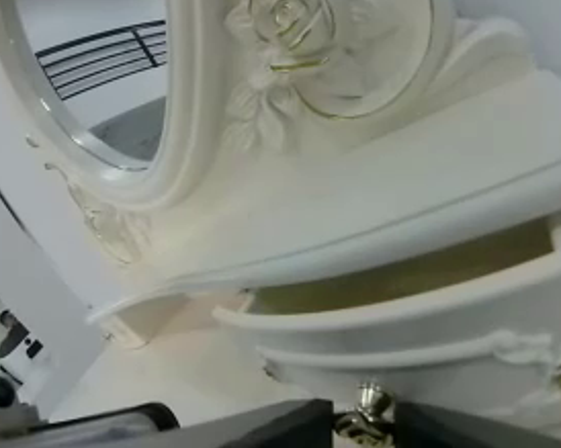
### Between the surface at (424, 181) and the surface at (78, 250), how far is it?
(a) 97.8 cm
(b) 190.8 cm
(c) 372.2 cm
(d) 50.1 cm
a

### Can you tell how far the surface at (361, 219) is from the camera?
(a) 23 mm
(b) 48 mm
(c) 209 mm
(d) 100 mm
d

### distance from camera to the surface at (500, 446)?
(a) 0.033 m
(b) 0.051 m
b

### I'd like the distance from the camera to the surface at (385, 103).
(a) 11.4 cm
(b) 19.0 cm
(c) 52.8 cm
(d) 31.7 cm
b

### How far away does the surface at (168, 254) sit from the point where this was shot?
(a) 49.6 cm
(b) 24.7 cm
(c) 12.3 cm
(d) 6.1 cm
a

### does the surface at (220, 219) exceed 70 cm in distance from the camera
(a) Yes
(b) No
b

